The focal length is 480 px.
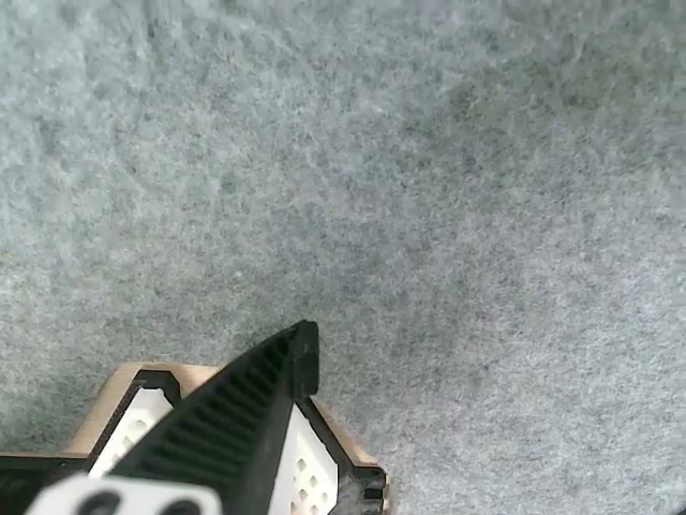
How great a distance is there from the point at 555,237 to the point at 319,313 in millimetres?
98

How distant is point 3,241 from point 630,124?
0.775ft

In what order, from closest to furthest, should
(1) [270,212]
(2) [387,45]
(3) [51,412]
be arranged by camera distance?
(2) [387,45]
(1) [270,212]
(3) [51,412]

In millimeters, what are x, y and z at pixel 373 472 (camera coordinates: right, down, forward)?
(9, 102, 231)

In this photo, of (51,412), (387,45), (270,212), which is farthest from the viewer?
(51,412)

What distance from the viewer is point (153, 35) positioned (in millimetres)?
159

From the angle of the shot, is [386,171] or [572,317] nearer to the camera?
[386,171]

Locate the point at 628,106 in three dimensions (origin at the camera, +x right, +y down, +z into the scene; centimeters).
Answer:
(9.7, -5.3, 17.1)

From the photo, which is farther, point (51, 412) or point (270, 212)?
point (51, 412)

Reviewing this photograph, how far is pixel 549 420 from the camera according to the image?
0.223m

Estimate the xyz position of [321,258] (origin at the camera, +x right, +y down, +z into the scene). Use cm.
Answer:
(-1.3, 0.0, 18.9)

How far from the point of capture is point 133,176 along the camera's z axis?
6.93 inches

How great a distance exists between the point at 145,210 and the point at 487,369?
15.4 cm

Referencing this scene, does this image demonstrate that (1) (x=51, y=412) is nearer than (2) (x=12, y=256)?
No

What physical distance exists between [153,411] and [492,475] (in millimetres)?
159

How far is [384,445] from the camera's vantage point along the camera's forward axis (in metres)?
0.226

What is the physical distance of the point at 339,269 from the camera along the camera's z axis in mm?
191

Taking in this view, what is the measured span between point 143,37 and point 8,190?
0.077m

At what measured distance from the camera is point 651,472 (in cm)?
23.6

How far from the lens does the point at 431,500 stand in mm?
239

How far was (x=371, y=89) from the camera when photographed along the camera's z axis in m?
0.167

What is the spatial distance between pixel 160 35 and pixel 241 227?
69 millimetres

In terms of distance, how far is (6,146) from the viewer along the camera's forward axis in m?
0.171
